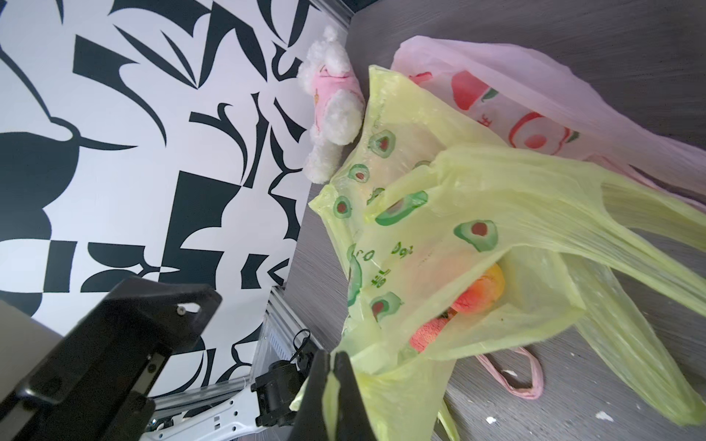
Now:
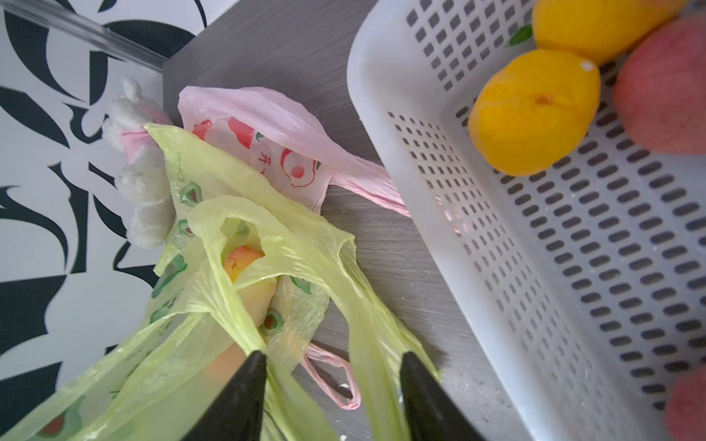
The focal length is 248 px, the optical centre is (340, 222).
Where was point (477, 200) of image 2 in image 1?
out of view
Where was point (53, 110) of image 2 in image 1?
[264, 46]
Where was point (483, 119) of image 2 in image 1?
out of view
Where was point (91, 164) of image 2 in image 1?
[276, 100]
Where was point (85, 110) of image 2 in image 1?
[284, 51]
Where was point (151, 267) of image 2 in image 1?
[295, 201]
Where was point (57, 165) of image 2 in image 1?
[256, 95]
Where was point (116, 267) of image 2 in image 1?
[270, 192]
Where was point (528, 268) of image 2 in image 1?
out of view
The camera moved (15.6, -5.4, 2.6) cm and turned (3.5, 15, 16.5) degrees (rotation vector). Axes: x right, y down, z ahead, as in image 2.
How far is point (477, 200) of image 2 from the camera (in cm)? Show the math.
Same point in image 1: out of view, so can't triangulate
Estimated depth ≈ 18.4 cm
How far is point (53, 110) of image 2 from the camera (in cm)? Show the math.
Same point in image 1: (264, 46)
Lens distortion: small, but non-square pixels can throw off triangulation
Estimated depth ≈ 49.2 cm
